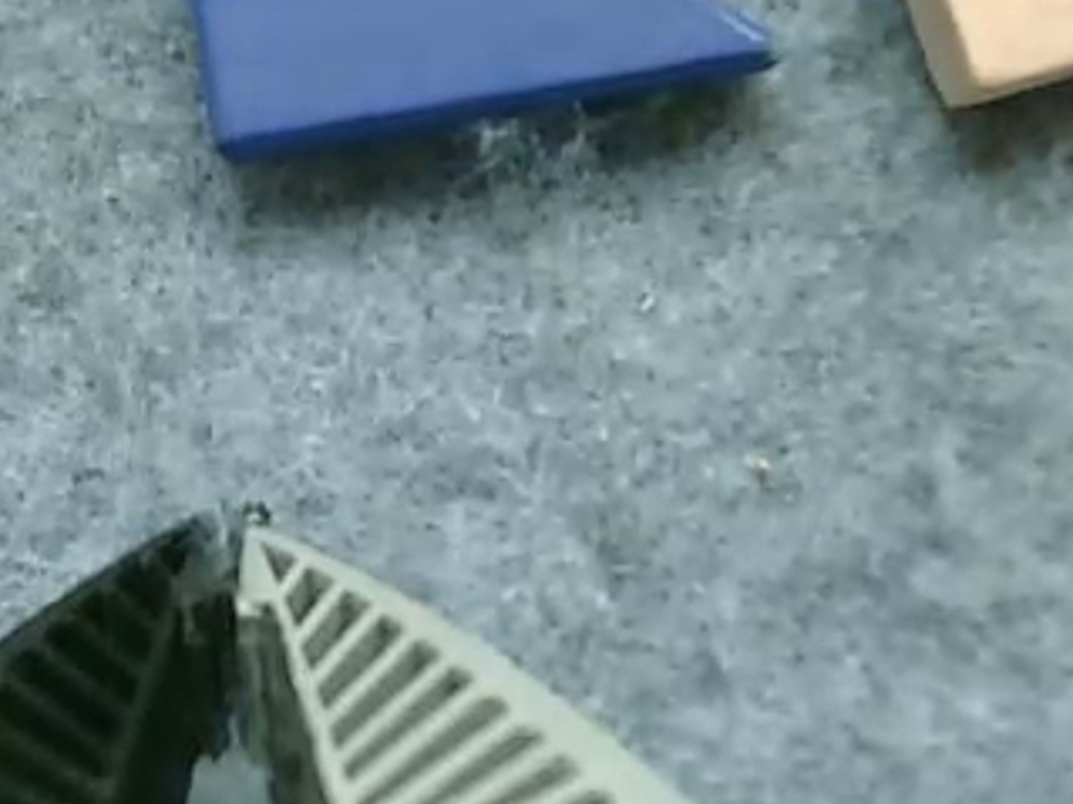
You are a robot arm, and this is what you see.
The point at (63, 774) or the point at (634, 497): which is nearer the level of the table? The point at (634, 497)
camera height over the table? About 5.3 inches
